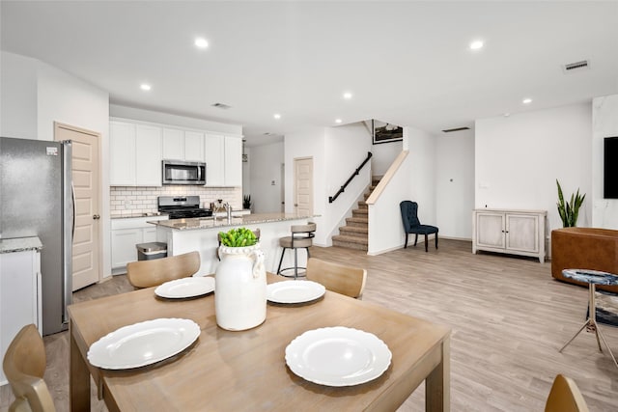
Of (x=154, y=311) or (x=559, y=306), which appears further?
(x=559, y=306)

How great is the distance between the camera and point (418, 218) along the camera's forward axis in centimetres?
759

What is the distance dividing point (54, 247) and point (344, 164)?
6112mm

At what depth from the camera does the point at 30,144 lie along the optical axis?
109 inches

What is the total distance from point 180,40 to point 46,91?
199 cm

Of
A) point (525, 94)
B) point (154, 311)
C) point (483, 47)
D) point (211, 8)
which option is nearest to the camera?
point (154, 311)

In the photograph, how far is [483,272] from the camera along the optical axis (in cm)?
499

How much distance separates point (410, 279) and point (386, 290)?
0.73 metres

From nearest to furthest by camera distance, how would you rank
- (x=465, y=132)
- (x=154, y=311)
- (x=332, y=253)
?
(x=154, y=311) < (x=332, y=253) < (x=465, y=132)

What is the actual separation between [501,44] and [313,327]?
3.57 metres

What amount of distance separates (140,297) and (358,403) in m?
1.21

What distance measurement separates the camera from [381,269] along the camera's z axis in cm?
514

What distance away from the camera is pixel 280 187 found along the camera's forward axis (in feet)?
30.6

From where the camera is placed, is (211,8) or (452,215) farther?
(452,215)

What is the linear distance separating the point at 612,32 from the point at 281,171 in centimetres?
747

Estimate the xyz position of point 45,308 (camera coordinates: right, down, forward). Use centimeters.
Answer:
(-242, 94, 283)

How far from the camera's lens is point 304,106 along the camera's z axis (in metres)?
5.54

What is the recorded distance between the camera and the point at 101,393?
87cm

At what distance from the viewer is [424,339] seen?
108cm

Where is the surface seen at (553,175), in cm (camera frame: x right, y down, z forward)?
(463, -58, 581)

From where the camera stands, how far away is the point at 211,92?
471cm

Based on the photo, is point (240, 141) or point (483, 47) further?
point (240, 141)

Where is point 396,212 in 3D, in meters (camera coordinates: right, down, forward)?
(1.98, 0.15, 6.96)
